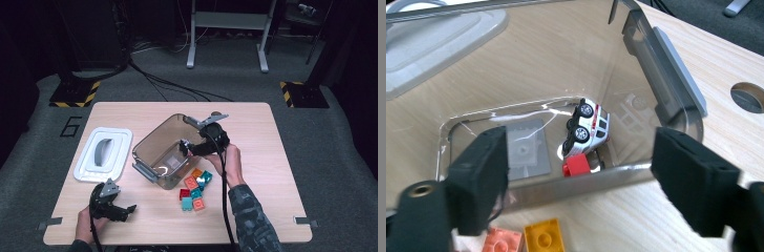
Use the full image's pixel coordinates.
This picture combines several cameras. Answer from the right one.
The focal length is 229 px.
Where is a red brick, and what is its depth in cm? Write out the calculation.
Pixel: (576, 166)
Opposite edges: (562, 168), (587, 162)
Apparent span = √((587 − 562)² + (168 − 162)²) = 26 px
True span ≈ 2.6 cm
Distance = focal length × true span ÷ apparent span = 229 × 2.6 ÷ 26 = 22.9 cm
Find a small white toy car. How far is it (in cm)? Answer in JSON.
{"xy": [588, 128], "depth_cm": 22.8}
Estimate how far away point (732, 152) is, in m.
0.260
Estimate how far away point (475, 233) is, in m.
0.069
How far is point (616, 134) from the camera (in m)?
0.249
